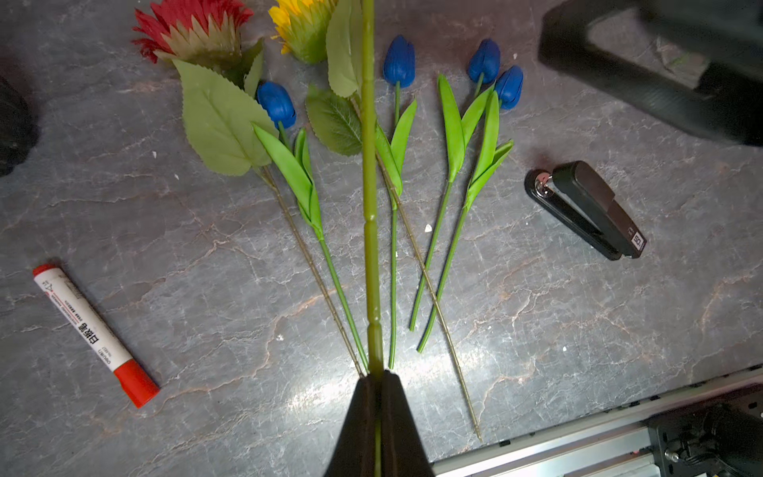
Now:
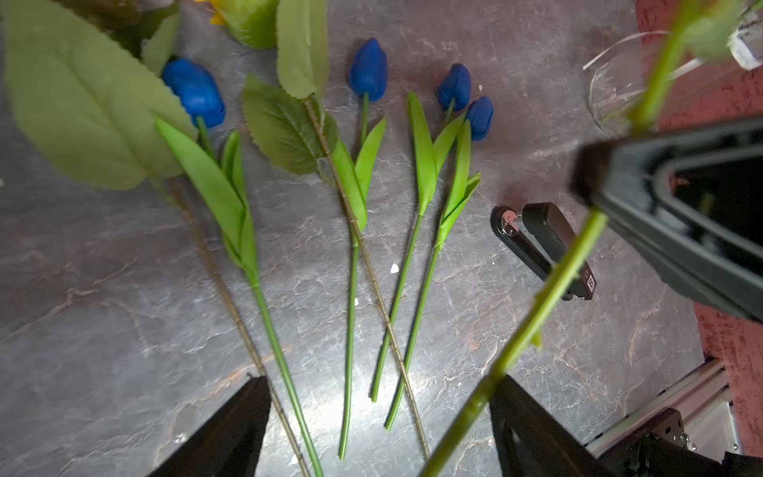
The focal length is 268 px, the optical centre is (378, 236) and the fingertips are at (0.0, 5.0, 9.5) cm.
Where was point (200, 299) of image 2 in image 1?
[286, 248]
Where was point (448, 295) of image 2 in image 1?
[479, 251]
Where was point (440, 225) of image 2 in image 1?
[468, 190]
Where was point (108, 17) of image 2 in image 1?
[223, 63]
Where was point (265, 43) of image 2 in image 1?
[319, 58]
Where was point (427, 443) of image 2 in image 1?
[461, 370]
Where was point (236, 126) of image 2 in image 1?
[303, 125]
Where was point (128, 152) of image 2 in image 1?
[240, 150]
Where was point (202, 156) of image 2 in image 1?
[283, 149]
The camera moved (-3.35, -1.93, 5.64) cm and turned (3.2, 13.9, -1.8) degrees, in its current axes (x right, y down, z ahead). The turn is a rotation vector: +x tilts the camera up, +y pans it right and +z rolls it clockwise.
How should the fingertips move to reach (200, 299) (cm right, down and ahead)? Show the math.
Same point in image 1: (286, 248)
Lens distortion: small, but non-square pixels can throw off triangulation
Estimated depth ≈ 19.1 cm
Right of the camera ≈ -12.7 cm
Down from the camera ≈ 4.2 cm
From the fingertips = (right, down, depth) − fingertips = (-12.7, 4.2, 19.1) − (0.0, 5.0, 9.5) = (-12.7, -0.8, 9.6) cm
Between the fingers? no
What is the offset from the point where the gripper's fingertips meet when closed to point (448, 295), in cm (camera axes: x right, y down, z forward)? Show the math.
Same point in image 1: (479, 251)
Lens distortion: small
With the camera's turn undone = (479, 251) rotated by (-3.2, -13.9, 1.8) degrees = (409, 267)
Disparity in x = 409 − 448 = -39 px
Pixels from centre = 409 − 378 = 31 px
Depth = (focal length × move right − pixels from centre × move ahead) ÷ disparity = (268 × (-3.35) − 31 × 5.64) ÷ (-39) = (-897.8 − 174.84) ÷ (-39) = -1072.64 ÷ (-39) = 27.5 cm
Right of the camera ≈ 7.2 cm
Down from the camera ≈ 5.6 cm
From the fingertips = (right, down, depth) − fingertips = (7.2, 5.6, 27.5) − (0.0, 5.0, 9.5) = (7.2, 0.6, 18.0) cm
Between the fingers? no
